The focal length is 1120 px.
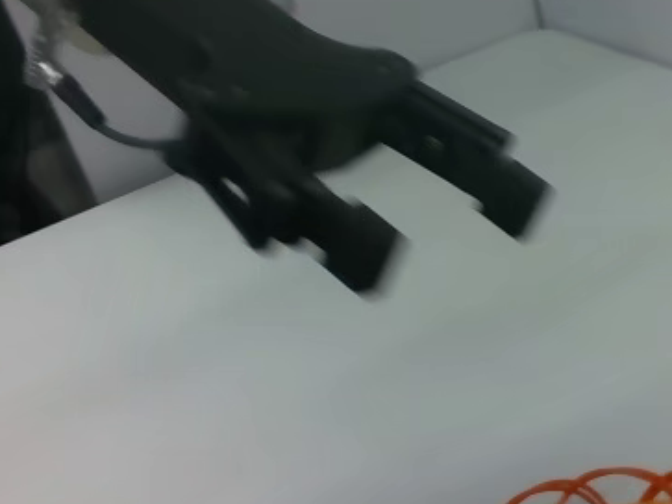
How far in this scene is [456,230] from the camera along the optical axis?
26.28 inches

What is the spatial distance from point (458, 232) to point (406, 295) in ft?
0.217

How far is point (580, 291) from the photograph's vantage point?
567 mm

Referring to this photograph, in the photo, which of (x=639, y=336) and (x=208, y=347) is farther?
(x=208, y=347)

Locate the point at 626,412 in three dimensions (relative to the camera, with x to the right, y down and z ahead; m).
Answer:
(0.125, 0.069, 0.476)

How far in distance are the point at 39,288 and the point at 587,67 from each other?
0.424m

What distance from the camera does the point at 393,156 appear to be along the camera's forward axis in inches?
31.34

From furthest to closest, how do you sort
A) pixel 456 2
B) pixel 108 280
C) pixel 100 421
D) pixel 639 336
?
pixel 456 2, pixel 108 280, pixel 100 421, pixel 639 336

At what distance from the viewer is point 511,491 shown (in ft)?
1.500

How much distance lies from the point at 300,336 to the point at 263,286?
7.6cm

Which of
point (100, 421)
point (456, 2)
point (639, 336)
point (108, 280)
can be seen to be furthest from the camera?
point (456, 2)

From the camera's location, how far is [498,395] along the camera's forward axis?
516 mm

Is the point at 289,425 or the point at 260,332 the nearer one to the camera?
the point at 289,425

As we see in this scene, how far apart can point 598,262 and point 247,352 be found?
198 millimetres

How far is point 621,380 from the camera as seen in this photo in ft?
1.626

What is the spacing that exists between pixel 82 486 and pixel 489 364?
8.10 inches

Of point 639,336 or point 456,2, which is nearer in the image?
point 639,336

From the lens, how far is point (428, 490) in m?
0.476

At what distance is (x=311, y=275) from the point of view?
2.223 ft

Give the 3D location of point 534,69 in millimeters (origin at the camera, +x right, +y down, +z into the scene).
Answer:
(154, -142, 858)

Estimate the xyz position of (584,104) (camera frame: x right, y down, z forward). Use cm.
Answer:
(17.3, -10.3, 76.9)

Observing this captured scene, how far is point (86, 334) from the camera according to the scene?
704mm

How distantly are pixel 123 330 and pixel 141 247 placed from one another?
114mm
